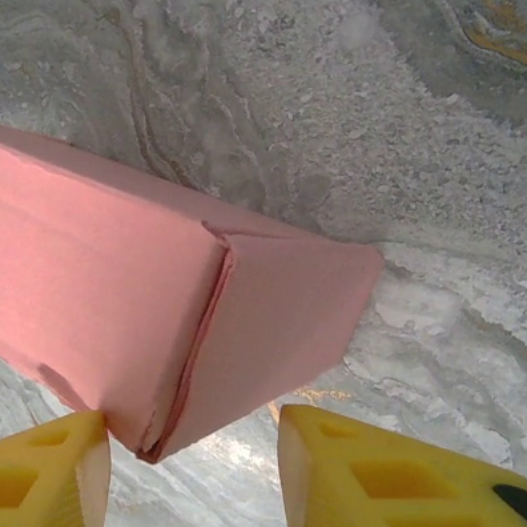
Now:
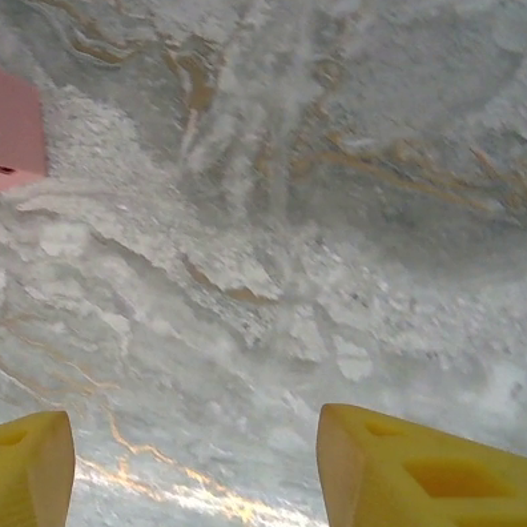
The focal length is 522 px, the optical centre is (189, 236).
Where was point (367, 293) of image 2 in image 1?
out of view
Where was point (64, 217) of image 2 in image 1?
[420, 279]
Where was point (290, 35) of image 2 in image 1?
out of view
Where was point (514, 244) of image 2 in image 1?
out of view
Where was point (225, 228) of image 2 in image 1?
out of view
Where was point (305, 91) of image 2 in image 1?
out of view
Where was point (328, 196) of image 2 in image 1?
out of view
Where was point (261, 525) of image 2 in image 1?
out of view
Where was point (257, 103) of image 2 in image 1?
out of view
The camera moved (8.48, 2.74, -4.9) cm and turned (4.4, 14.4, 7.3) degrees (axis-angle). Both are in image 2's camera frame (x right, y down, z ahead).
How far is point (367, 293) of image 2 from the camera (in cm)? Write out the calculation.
Same point in image 1: out of view, so can't triangulate
Depth by eye ≈ 18.0 cm
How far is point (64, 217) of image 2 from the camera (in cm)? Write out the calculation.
Same point in image 1: (420, 279)
Lens distortion: small
Corrected for the turn = (420, 279) rotated by (-4.4, -14.4, -7.3) degrees = (283, 295)
Disparity in x = 283 - 64 = 219 px
Pixels from centre = 283 - 189 = 94 px
Depth = (focal length × move right - pixels from centre × move ahead) / disparity = (522 × 8.48 - 94 × (-4.9)) / 219 = (4426.56 - (-460.6)) / 219 = 4887.16 / 219 = 22.3 cm
